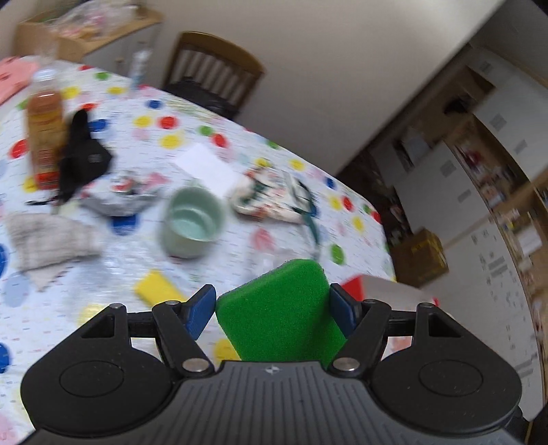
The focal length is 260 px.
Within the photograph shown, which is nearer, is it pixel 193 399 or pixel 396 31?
pixel 193 399

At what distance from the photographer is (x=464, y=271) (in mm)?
1610

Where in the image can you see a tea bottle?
(45, 137)

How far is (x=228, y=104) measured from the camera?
110.1cm

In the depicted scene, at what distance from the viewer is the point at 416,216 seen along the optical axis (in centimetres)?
224.1

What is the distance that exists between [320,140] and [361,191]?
1.304 meters

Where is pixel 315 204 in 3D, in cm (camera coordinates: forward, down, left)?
(61.1, -5.7, -10.7)

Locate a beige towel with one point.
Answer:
[48, 240]

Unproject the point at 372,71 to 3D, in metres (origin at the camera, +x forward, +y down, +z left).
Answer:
(1.034, -0.783, -0.502)

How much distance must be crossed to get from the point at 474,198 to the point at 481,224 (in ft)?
0.820

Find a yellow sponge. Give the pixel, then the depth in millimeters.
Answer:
[156,289], 299 millimeters

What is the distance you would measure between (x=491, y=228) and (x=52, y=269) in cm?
237.4

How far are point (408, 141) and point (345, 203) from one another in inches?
106.81

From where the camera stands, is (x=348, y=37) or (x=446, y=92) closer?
(x=348, y=37)

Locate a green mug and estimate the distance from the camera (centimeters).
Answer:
[192,223], 38.3 centimeters

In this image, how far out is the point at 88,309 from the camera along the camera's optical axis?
0.250m

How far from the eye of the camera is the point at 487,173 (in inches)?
72.25

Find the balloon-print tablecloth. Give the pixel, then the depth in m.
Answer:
[240, 240], 0.439 m

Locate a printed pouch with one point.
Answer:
(274, 199)

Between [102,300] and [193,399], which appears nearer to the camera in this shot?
[193,399]

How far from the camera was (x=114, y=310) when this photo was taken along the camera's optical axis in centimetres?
8.4

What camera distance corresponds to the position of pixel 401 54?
0.932 meters

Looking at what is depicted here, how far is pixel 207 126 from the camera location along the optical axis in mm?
558
